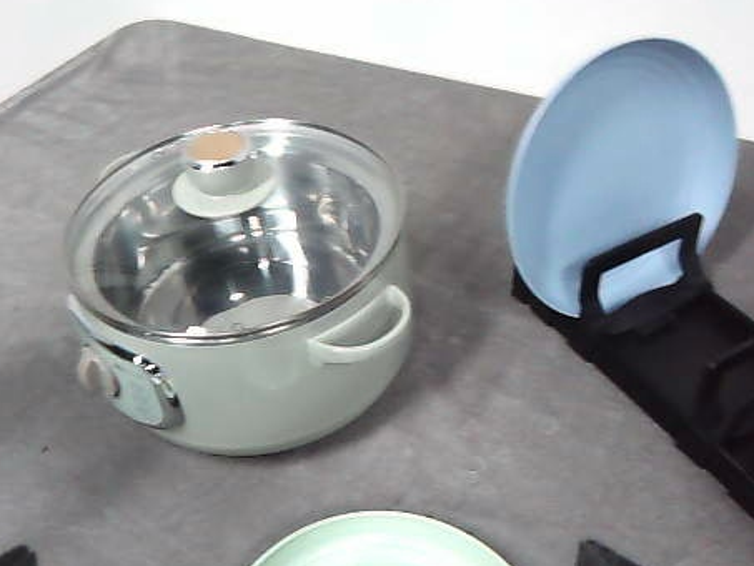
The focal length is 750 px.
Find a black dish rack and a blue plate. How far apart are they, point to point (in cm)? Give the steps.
Black dish rack: pixel (738, 397), depth ≈ 52.5 cm
Blue plate: pixel (628, 152), depth ≈ 56.3 cm
Offset in the image plane ≈ 19.1 cm
Depth offset = 56.3 − 52.5 = 3.8 cm
Distance = √(offset in the image plane² + depth offset²) = √(19.1² + 3.8²) = 19.5 cm
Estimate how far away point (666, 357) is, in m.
0.564
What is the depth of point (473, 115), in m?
0.824
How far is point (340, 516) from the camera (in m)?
0.489
